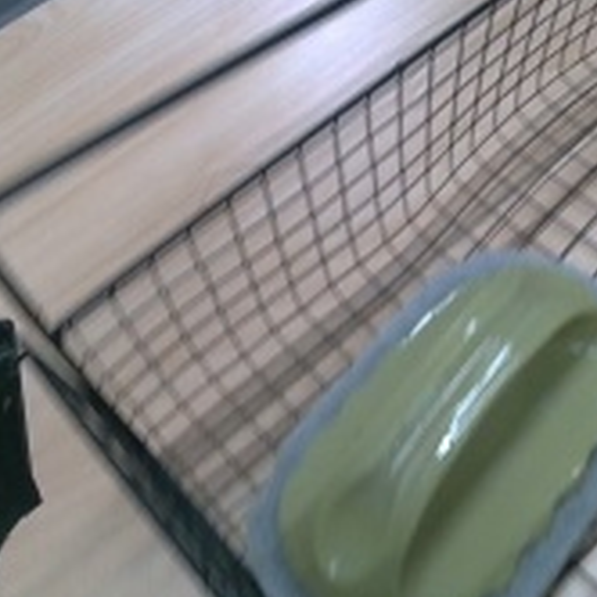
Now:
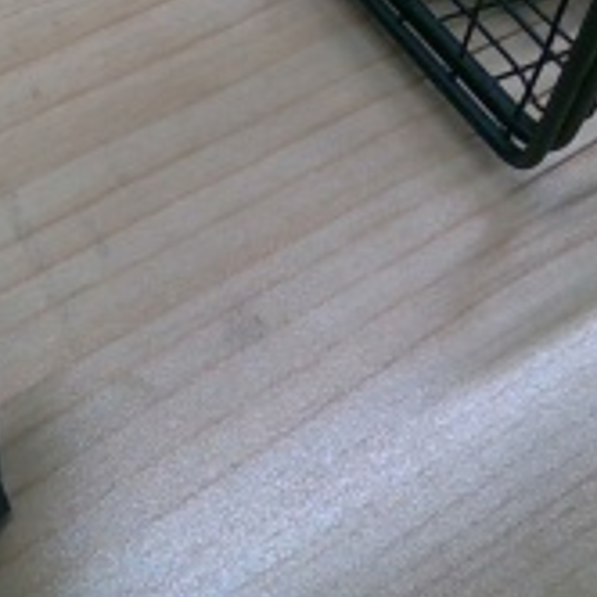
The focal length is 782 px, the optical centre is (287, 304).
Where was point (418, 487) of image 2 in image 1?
out of view
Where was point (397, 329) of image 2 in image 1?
out of view
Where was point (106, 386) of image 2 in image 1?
out of view
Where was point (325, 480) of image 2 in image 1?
out of view
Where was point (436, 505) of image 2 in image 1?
out of view
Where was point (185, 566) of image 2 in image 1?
out of view
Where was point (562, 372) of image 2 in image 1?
out of view
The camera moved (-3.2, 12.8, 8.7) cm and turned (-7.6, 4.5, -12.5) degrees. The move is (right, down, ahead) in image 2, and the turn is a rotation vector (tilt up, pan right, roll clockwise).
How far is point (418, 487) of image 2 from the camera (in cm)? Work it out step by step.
Match in image 1: out of view, so can't triangulate
Estimated depth ≈ 9.9 cm
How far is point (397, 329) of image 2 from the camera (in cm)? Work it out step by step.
Match in image 1: out of view, so can't triangulate
Estimated depth ≈ 10.9 cm
